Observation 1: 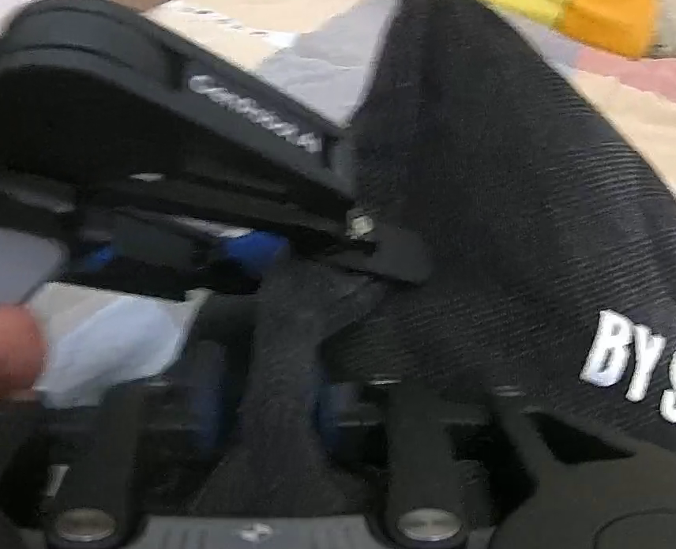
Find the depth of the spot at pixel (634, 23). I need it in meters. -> The spot at pixel (634, 23) sits about 0.845m away.
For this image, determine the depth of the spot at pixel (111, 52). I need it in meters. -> Looks like 0.108m.
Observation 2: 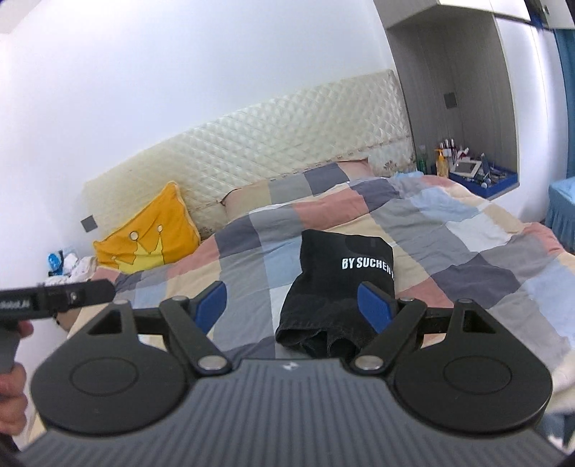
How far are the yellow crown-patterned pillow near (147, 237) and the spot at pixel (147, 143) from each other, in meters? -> 0.477m
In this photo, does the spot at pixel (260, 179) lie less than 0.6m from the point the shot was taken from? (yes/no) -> no
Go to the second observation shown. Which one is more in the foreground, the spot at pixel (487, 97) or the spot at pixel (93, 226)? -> It looks like the spot at pixel (487, 97) is nearer.
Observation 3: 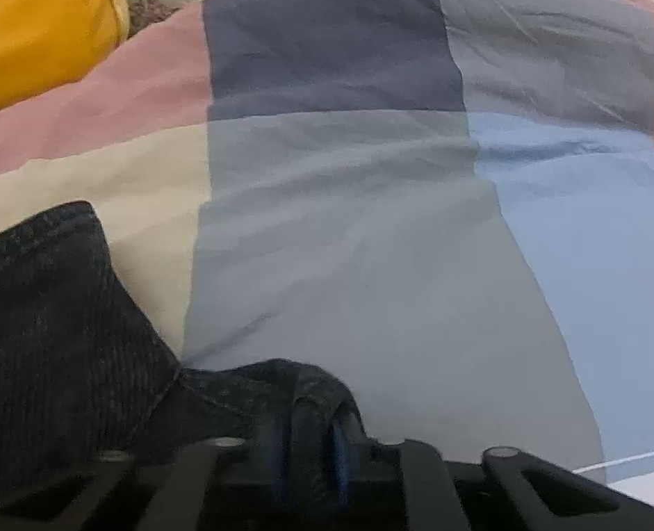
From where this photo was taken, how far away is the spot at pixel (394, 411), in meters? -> 0.197m or so.
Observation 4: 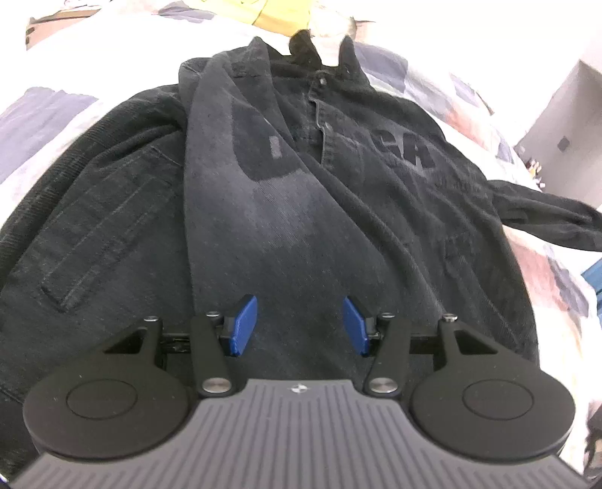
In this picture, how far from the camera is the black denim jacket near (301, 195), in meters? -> Depth: 0.204m.
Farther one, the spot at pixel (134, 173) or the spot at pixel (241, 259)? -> The spot at pixel (134, 173), it's more distant.
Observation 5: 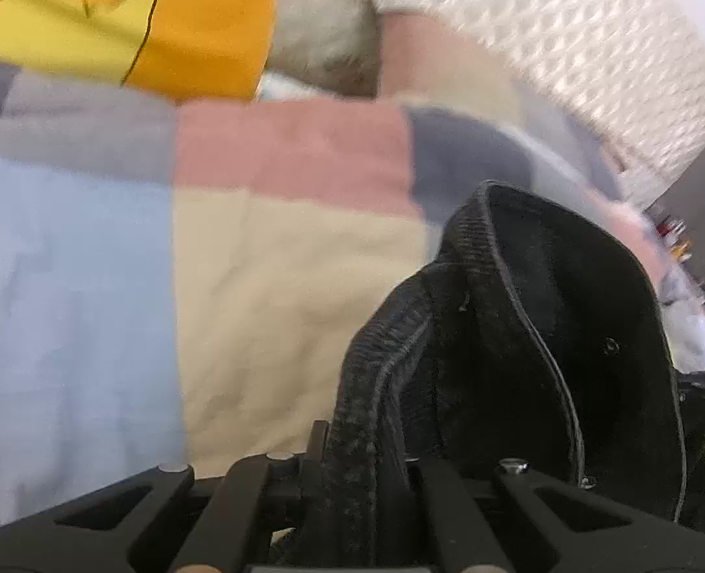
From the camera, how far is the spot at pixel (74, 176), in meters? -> 0.324m, roughly.
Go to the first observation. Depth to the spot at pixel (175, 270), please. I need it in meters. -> Somewhere near 0.190m.
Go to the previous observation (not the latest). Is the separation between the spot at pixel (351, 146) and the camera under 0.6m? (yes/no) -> yes
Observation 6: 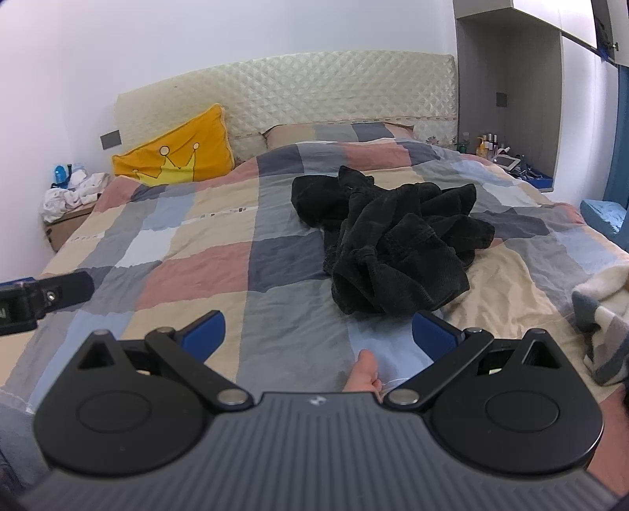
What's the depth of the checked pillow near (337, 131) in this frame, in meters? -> The checked pillow near (337, 131) sits about 1.248m away.
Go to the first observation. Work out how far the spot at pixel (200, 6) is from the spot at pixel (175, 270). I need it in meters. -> Approximately 0.690m.
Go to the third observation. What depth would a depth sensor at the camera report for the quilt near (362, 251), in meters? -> I'd say 0.260m.
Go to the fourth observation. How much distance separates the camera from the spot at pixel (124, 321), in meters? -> About 0.144m from the camera.
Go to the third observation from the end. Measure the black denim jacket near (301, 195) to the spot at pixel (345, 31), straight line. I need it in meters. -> Somewhere around 0.998m.
